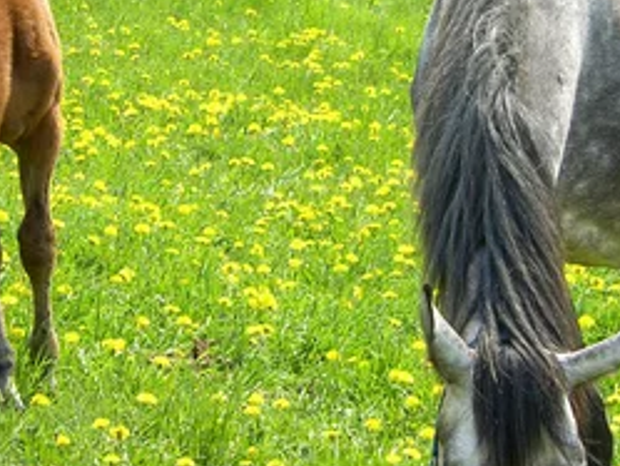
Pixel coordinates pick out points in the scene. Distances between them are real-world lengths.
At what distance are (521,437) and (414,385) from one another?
9.37 ft

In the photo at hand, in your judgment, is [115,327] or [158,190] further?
[158,190]

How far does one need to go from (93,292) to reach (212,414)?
4.68 ft

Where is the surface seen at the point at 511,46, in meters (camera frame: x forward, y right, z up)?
(4.33, 0.51, 0.47)

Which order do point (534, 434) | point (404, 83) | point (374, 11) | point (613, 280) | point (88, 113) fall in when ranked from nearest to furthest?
point (534, 434) < point (613, 280) < point (88, 113) < point (404, 83) < point (374, 11)

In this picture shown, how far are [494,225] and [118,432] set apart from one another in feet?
6.62

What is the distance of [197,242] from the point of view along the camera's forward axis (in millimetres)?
7677

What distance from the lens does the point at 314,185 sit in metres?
8.98

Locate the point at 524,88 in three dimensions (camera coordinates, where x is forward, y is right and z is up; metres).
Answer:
(4.31, 0.54, 0.36)

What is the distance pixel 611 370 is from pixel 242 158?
5605 millimetres

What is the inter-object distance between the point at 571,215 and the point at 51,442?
77.0 inches

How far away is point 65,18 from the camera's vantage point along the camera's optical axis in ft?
40.1

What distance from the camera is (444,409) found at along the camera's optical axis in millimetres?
3891

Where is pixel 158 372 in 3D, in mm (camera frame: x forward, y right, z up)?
(6247, -555, -508)

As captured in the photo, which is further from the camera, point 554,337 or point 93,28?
point 93,28

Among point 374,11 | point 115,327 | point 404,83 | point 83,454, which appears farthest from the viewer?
point 374,11

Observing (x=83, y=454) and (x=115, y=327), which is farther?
(x=115, y=327)

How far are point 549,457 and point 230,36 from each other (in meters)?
8.88

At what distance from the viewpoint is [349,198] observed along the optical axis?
8894 millimetres

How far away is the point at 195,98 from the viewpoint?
407 inches

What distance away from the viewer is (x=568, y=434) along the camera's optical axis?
12.3ft

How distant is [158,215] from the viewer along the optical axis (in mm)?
7865

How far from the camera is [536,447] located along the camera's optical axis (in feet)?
12.2
